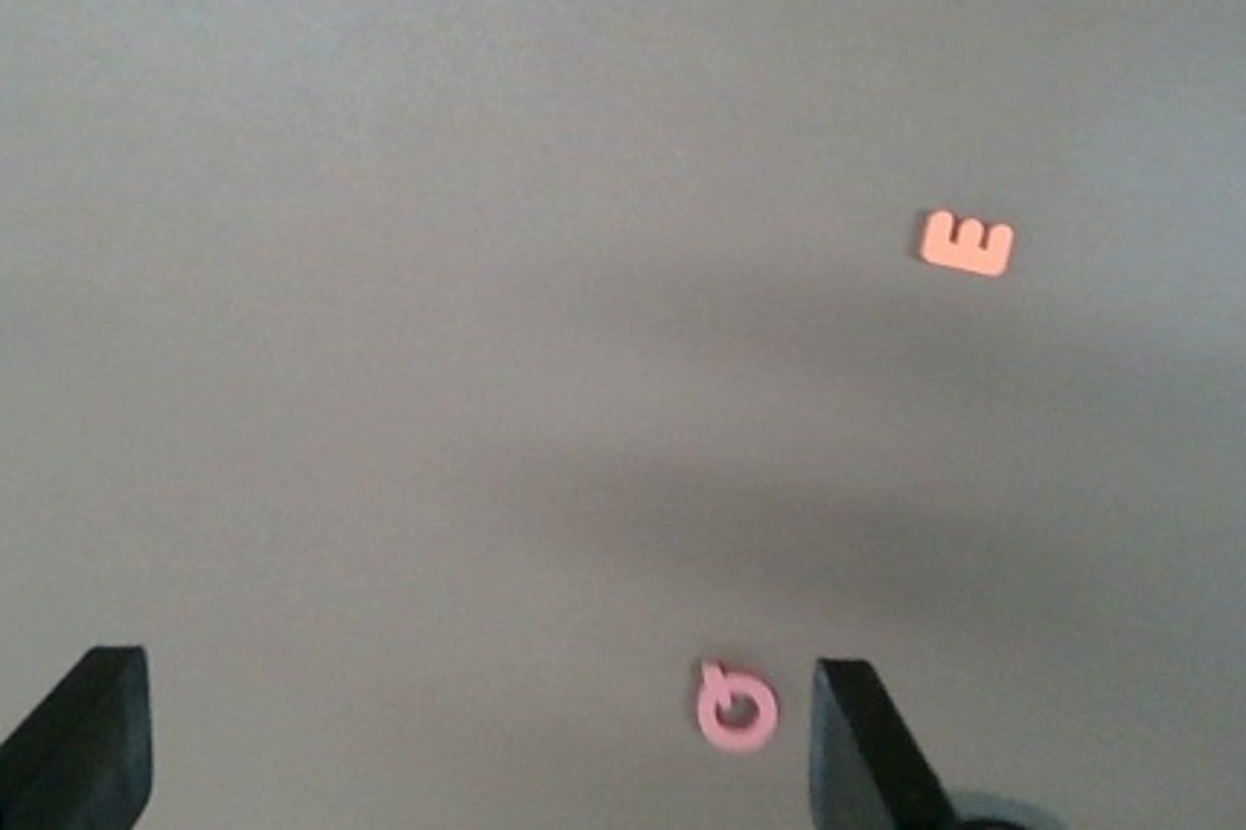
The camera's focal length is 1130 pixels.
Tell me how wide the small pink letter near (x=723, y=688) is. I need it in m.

0.034 metres

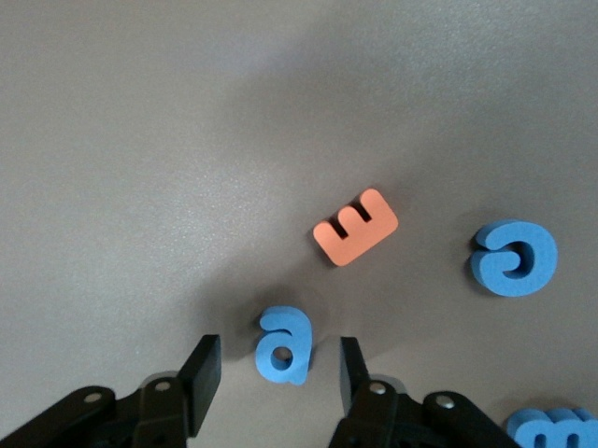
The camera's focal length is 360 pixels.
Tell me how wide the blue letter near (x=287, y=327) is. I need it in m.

0.022 metres

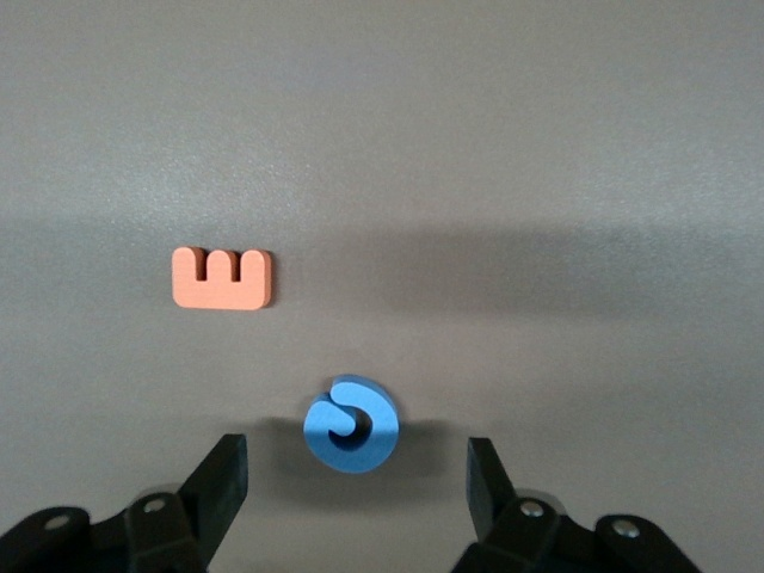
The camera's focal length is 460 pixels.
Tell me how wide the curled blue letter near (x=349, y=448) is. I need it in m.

0.031 metres

